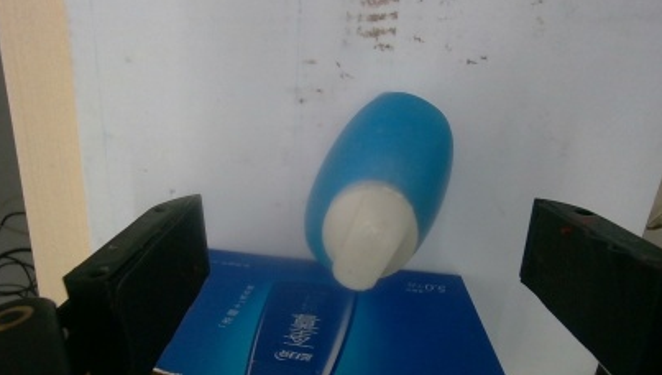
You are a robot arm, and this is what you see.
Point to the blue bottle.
(381, 183)

